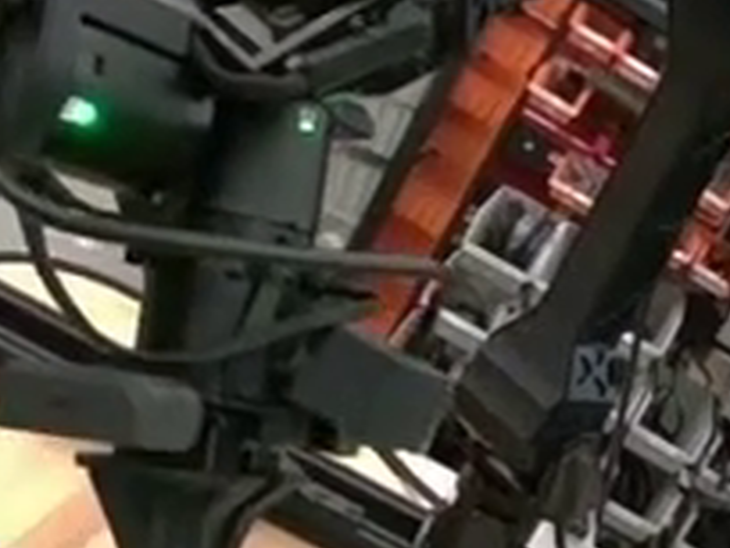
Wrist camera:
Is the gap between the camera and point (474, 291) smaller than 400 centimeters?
Yes
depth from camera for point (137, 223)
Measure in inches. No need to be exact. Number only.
16
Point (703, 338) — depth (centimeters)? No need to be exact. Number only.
227
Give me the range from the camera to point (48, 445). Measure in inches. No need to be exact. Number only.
26
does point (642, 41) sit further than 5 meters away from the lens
No
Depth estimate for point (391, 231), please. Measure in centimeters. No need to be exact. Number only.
277
